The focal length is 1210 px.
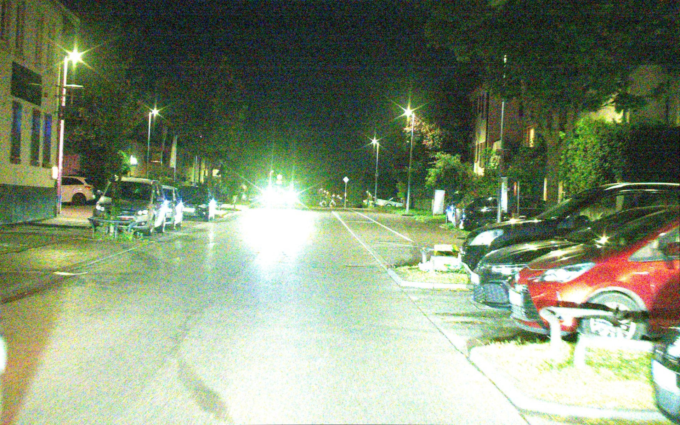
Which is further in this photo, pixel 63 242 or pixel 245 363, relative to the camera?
pixel 63 242

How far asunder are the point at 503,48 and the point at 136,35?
13.3 m

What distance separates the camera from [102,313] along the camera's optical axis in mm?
14343

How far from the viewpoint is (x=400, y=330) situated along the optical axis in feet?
43.9

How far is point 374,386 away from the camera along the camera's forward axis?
9502 mm

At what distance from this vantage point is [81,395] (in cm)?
893

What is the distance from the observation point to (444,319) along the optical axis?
1469 cm

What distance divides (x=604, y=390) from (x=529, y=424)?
79 cm

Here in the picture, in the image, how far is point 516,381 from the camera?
9.38 meters

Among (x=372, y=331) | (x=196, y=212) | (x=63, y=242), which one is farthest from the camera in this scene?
(x=196, y=212)

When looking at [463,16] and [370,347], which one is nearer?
[370,347]

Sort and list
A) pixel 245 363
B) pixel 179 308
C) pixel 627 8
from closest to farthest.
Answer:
pixel 245 363
pixel 179 308
pixel 627 8

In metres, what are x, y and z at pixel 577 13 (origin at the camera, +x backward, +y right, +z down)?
(-18.94, 3.74, -3.01)

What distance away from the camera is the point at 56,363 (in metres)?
10.3

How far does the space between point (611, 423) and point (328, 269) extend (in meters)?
15.7

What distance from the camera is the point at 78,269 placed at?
21011 mm

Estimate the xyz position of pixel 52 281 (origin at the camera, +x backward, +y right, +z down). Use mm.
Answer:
(-18734, -4405, 1116)

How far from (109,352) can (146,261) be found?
43.6 ft

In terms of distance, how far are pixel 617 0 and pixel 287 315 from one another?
792 centimetres

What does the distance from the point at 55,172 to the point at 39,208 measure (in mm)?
2771

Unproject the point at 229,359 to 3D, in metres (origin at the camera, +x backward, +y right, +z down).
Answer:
(-10.97, -0.98, 1.36)

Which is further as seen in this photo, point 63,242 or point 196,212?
point 196,212

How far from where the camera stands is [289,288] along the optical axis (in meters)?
18.8
